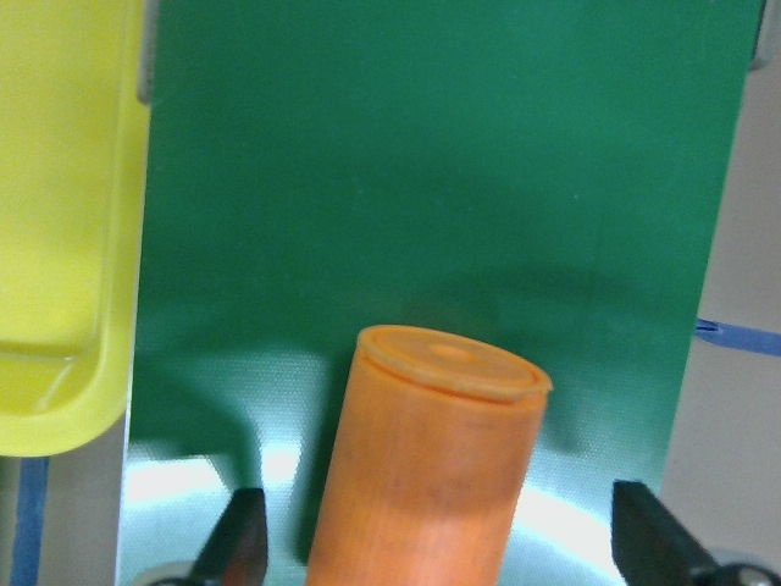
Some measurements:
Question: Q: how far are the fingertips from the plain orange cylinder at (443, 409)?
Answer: The separation between the fingertips and the plain orange cylinder at (443, 409) measures 4.6 cm.

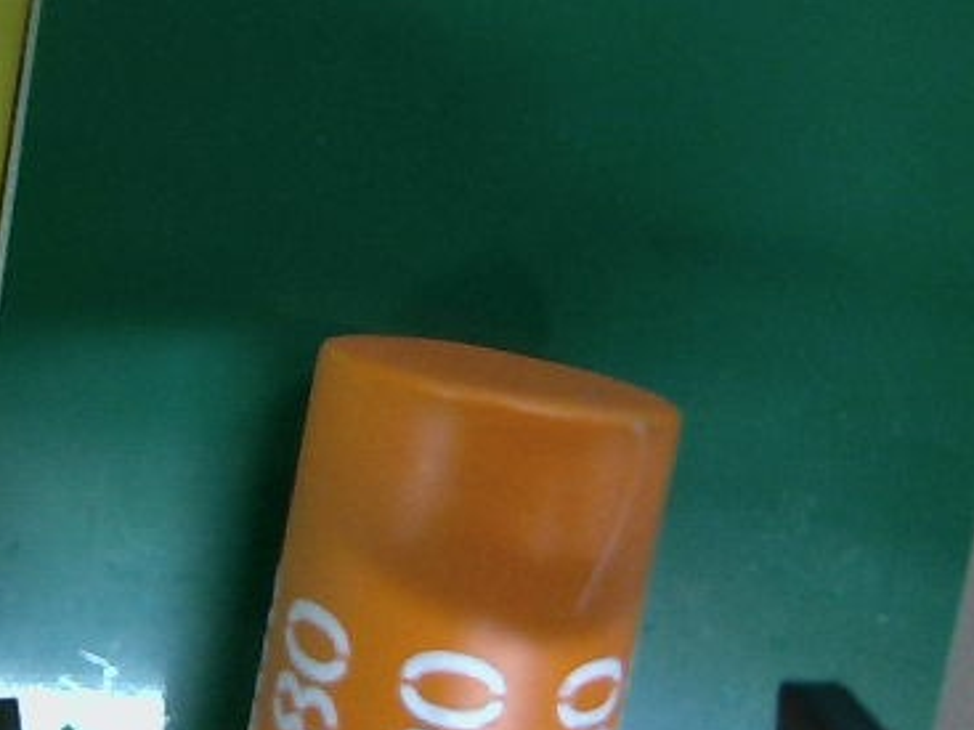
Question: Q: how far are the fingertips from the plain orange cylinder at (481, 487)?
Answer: The separation between the fingertips and the plain orange cylinder at (481, 487) measures 4.7 cm.

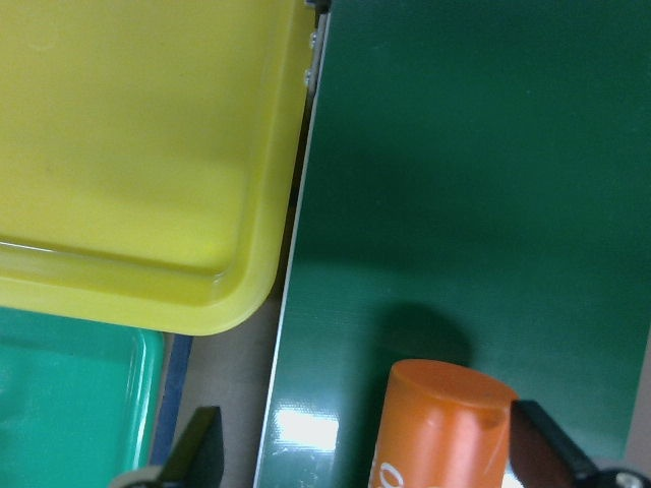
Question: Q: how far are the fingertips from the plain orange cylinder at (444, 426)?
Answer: The separation between the fingertips and the plain orange cylinder at (444, 426) measures 2.7 cm.

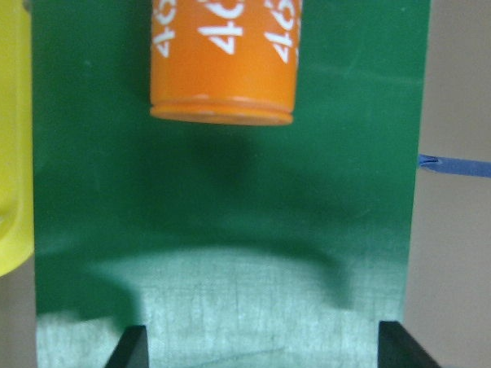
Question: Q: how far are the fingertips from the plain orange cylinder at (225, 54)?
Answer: The separation between the fingertips and the plain orange cylinder at (225, 54) measures 11.3 cm.

